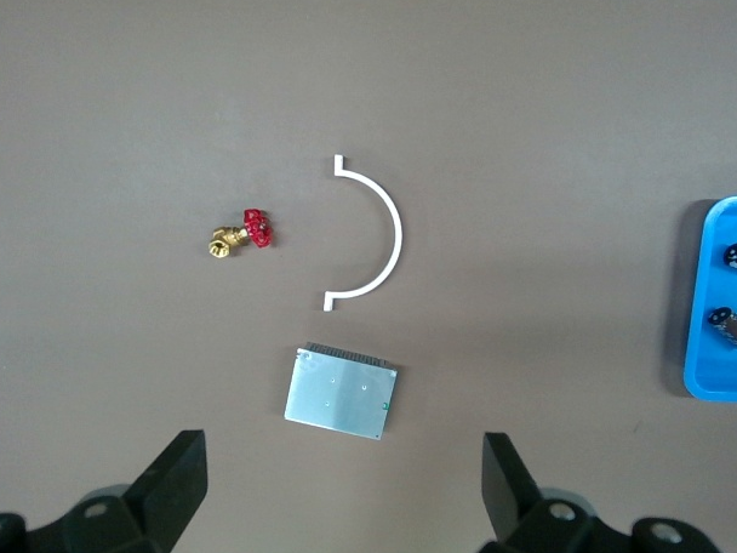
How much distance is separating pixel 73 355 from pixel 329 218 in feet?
1.328

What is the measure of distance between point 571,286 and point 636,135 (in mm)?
207

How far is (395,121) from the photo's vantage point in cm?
59.4

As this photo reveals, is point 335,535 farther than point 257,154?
Yes

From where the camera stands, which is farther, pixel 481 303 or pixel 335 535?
pixel 335 535

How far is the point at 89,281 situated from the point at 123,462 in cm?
26.3

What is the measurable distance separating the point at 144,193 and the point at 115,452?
1.215 feet

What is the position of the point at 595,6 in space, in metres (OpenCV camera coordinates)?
(0.278, -0.329, 0.568)

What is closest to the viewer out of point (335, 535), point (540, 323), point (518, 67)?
point (518, 67)

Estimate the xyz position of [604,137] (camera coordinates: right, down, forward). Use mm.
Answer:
(298, -176, 588)

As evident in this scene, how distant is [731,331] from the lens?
0.591m

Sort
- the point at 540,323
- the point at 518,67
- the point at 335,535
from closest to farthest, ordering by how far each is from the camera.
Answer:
the point at 518,67 → the point at 540,323 → the point at 335,535

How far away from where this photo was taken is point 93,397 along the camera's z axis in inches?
25.86

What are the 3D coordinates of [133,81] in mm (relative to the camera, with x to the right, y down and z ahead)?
(-298, -248, 598)

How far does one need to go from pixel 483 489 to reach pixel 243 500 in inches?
24.26

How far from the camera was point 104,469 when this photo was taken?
2.201ft

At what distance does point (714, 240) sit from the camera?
0.597m

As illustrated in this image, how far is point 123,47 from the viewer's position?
1.947 ft

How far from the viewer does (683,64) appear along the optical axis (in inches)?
22.58

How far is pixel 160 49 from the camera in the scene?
59.2cm

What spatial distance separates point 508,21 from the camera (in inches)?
22.59

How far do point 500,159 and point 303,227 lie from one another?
26.6 centimetres

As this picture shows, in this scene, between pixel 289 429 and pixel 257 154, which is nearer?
pixel 257 154
